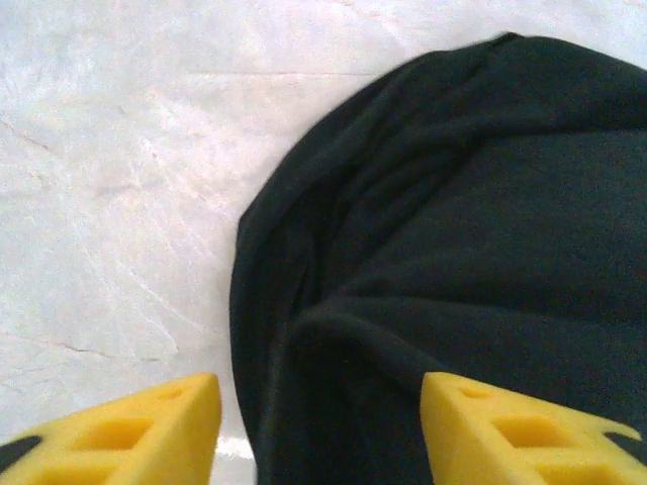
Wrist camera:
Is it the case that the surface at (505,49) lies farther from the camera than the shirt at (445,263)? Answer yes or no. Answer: Yes
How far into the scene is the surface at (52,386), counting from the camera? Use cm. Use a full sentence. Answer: In camera coordinates, the surface at (52,386) has a depth of 19.8 cm.
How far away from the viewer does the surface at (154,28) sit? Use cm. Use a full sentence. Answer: The distance from the camera to the surface at (154,28) is 20.1 cm.
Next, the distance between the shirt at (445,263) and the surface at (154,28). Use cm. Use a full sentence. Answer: The straight-line distance between the shirt at (445,263) and the surface at (154,28) is 18.4 cm.
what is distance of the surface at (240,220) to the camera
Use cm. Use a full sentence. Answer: In this image, the depth of the surface at (240,220) is roughly 20.9 cm.
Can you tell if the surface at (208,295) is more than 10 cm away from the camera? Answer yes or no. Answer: Yes
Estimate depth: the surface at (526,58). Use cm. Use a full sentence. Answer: The surface at (526,58) sits 19.2 cm from the camera.
